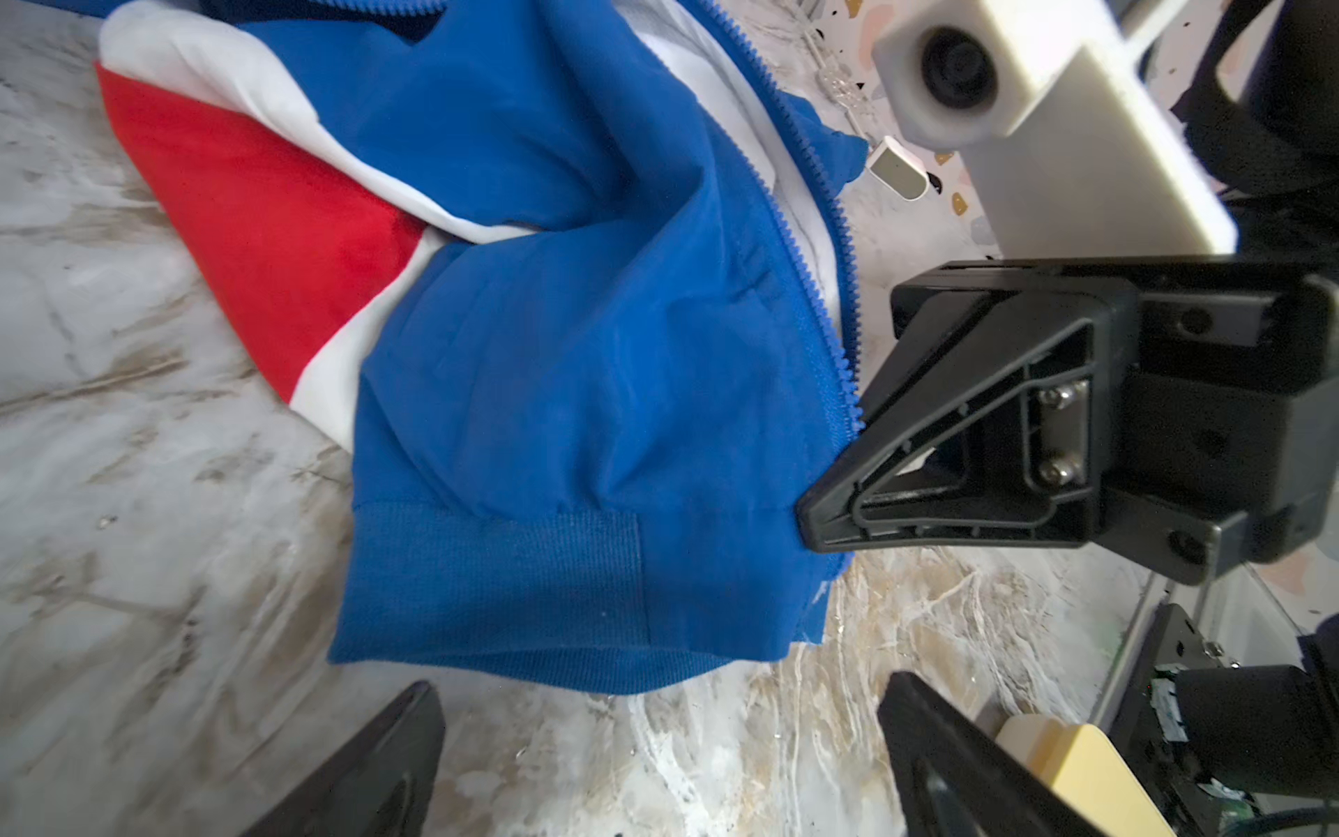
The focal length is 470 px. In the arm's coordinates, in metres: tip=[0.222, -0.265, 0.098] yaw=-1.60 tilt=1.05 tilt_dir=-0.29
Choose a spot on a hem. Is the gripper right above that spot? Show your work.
Hem: at (508, 579)
Going straight down, the gripper lands at: (551, 722)
Error right in the picture ~ -0.026 m
Error up in the picture ~ 0.034 m
Picture right, in the arm's axes = (cos(yaw), sin(yaw)) = (cos(-1.60), sin(-1.60)) = (-0.029, -1.000)
Picture up, in the arm's axes = (-sin(yaw), cos(yaw)) = (1.000, -0.029)
Move = error right * picture right + error up * picture up = -0.026 * (-0.029, -1.000) + 0.034 * (1.000, -0.029) = (0.035, 0.025) m
Target = tip + move = (0.222, -0.265) + (0.035, 0.025) = (0.257, -0.240) m
Distance to move = sqrt(0.035**2 + 0.025**2) = 0.043 m
Lined up (within 0.02 m)? 0.043 >= 0.02, so no
